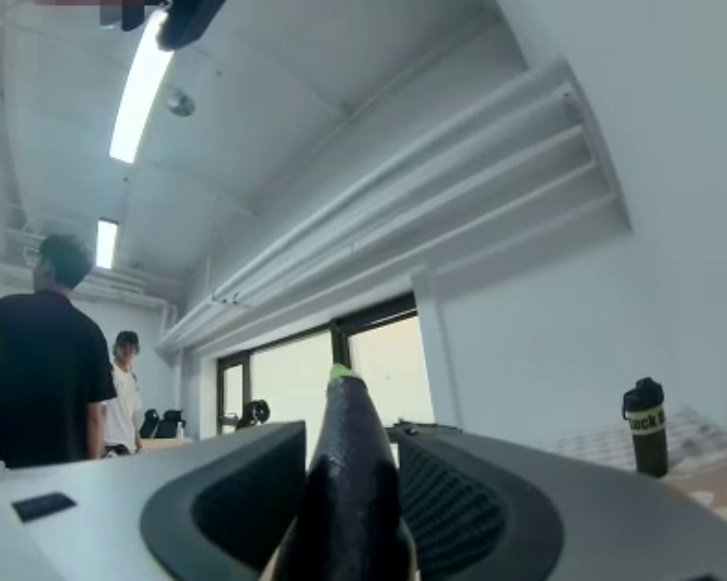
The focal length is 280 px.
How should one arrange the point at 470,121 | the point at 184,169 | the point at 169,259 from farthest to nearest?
the point at 169,259
the point at 184,169
the point at 470,121

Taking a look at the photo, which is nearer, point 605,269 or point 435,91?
point 605,269

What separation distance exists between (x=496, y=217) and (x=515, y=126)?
0.463 m

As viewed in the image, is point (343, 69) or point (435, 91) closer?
point (435, 91)

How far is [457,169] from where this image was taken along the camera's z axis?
1091 mm

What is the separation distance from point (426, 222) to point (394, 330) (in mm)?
768

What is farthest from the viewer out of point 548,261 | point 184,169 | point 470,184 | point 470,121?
point 184,169

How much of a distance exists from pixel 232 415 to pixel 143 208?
286.0cm

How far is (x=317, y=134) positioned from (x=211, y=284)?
2346 mm

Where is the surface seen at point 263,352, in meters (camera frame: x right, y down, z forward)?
(-1.140, 0.714, 3.050)

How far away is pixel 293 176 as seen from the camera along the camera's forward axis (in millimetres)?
2438

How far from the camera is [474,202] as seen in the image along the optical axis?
1334mm

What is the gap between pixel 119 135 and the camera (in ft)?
4.396

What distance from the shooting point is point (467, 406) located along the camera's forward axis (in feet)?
3.972

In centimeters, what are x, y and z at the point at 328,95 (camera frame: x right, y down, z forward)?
(-26.2, -152.1, 190.3)

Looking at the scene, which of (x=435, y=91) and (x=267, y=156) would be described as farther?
(x=267, y=156)

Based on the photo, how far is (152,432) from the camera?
300.1 cm

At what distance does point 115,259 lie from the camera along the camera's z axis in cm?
343.3

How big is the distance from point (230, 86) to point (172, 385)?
14.483 ft

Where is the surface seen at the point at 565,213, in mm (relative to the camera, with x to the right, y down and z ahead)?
(881, -331, 1056)

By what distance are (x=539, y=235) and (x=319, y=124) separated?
6.312ft

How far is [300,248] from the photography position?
1.616 metres

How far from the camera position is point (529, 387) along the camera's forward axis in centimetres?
104.5
